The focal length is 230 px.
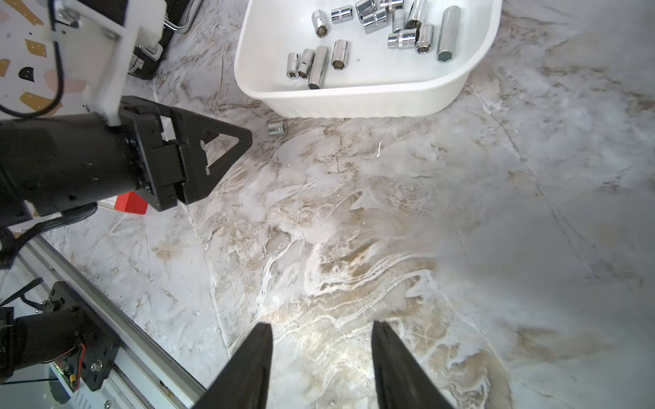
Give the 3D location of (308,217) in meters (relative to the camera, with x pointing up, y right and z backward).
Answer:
(-0.016, -0.016, -0.264)

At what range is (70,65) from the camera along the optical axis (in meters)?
0.141

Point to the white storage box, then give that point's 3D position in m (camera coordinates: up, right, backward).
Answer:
(355, 103), at (0.088, 0.031, -0.217)

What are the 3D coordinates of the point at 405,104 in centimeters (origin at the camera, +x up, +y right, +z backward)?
(8.4, 7.5, -20.8)

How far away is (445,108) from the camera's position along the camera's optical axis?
0.232m

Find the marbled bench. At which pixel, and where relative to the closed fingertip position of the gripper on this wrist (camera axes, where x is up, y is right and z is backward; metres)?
[355, 220], offset (0.034, 0.034, -0.149)

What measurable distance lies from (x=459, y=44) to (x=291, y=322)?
0.321m

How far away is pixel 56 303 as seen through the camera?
0.385m

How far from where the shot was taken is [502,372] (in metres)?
0.180

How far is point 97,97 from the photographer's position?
0.495 ft

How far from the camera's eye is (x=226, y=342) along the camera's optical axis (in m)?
0.273

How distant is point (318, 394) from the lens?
0.226 metres

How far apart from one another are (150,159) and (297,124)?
175mm

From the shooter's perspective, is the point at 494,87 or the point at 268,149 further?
the point at 268,149

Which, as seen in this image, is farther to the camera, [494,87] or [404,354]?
[494,87]

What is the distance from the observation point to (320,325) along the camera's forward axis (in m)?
0.237

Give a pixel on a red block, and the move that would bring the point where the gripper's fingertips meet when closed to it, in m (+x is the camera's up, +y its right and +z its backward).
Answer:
(132,204), offset (0.049, -0.292, -0.256)

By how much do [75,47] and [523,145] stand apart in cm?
33.6

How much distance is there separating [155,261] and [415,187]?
0.369 metres

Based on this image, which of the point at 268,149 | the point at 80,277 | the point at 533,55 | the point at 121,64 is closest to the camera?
the point at 121,64
